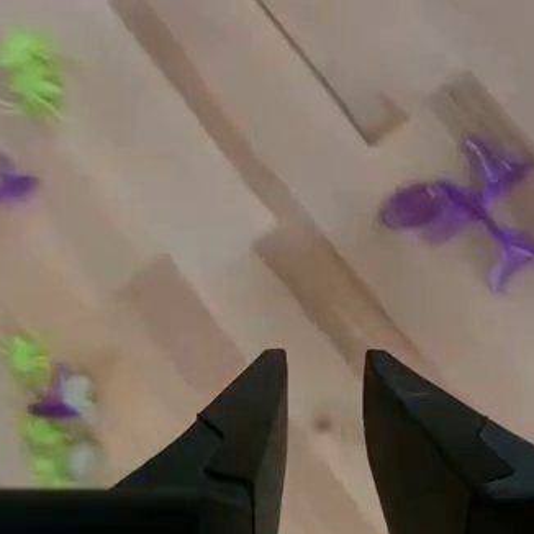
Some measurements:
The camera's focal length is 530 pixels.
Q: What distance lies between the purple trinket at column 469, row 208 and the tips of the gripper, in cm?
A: 10.6
